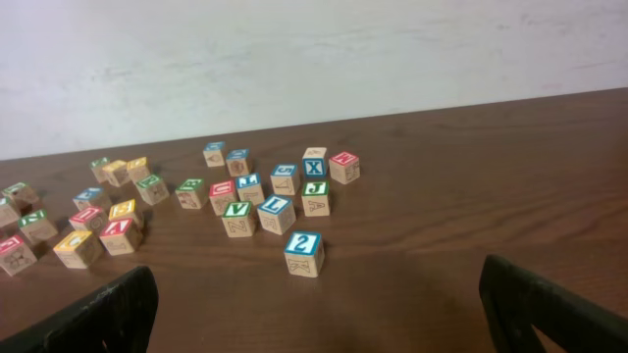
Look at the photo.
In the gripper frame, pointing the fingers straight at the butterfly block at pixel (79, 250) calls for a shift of 25.8 cm to the left and 15.1 cm down.
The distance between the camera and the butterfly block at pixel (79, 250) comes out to 35.1 cm.
